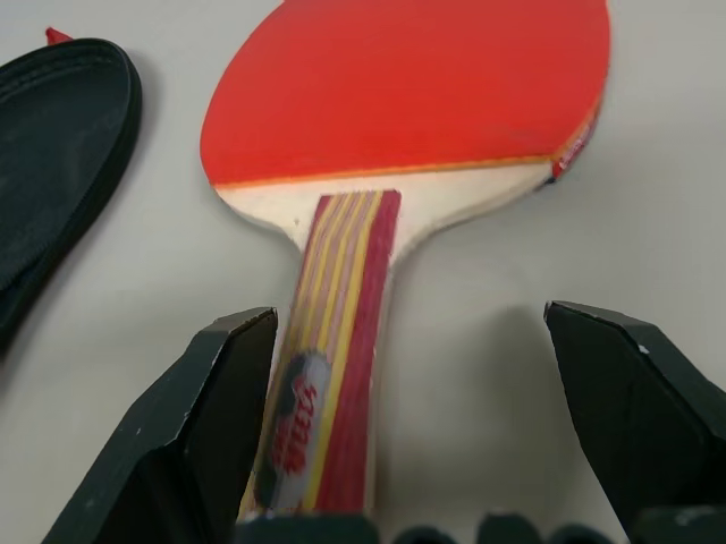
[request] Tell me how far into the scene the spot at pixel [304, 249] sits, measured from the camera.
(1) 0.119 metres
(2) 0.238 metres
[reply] (1) 0.119 metres
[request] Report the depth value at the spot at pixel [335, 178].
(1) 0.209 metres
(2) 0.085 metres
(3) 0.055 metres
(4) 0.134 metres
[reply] (4) 0.134 metres
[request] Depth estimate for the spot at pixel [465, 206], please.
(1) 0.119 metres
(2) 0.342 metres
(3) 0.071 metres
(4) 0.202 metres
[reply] (1) 0.119 metres
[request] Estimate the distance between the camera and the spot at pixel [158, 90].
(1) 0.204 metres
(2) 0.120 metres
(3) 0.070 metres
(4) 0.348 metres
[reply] (1) 0.204 metres
